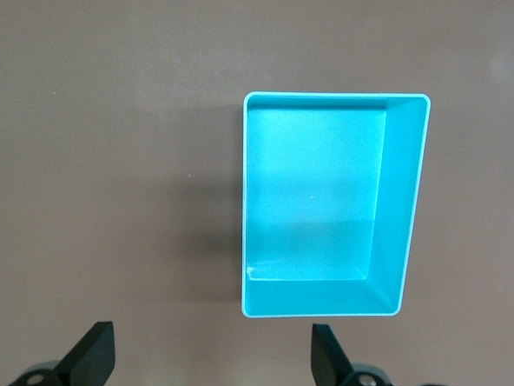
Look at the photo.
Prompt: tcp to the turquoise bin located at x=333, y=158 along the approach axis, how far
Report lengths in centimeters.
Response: ~39.3 centimeters.

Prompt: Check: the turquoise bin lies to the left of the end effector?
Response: Nope.

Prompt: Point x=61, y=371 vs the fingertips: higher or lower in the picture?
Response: Lower.

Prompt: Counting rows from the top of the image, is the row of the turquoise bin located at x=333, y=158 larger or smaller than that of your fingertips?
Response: Smaller.

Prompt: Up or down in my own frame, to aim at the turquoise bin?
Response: Up.

